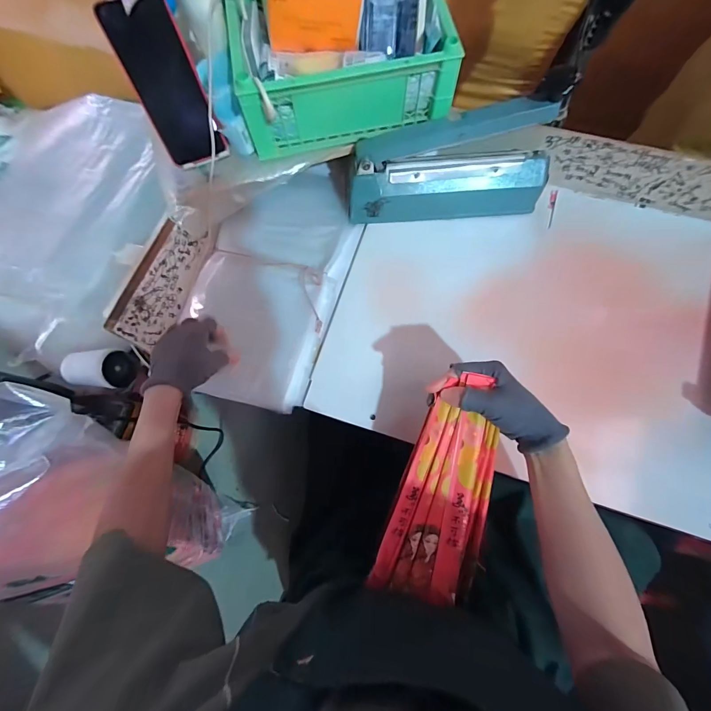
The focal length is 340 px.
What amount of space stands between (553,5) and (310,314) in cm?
80.5

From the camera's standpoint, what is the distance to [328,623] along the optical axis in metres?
0.255

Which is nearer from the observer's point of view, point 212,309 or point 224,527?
point 212,309

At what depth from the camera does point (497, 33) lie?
73.1 centimetres

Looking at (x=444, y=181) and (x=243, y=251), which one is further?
(x=243, y=251)

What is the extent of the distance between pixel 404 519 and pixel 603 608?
0.192 m

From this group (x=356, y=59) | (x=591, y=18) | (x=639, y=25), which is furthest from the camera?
(x=639, y=25)

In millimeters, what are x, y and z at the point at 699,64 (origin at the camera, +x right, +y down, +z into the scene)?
(546, -462, 542)

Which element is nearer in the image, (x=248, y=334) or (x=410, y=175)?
(x=410, y=175)

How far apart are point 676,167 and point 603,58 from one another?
0.448 metres

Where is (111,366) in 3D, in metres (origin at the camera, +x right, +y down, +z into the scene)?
(-0.429, 0.020, 0.600)

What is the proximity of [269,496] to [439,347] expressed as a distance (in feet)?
2.205

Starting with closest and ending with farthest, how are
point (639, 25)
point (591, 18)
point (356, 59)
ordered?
point (356, 59) → point (591, 18) → point (639, 25)

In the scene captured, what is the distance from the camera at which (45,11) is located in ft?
3.989

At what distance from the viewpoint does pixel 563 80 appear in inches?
16.41

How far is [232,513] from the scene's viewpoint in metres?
0.893

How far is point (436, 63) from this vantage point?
41.7 cm

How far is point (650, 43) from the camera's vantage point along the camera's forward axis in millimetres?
676

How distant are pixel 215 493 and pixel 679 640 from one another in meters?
1.271

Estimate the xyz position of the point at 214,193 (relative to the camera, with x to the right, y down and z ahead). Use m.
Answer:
(-0.202, -0.232, 0.487)

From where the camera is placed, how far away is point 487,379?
36.8cm

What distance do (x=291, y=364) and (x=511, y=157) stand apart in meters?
0.449

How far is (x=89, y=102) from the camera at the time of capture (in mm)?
831
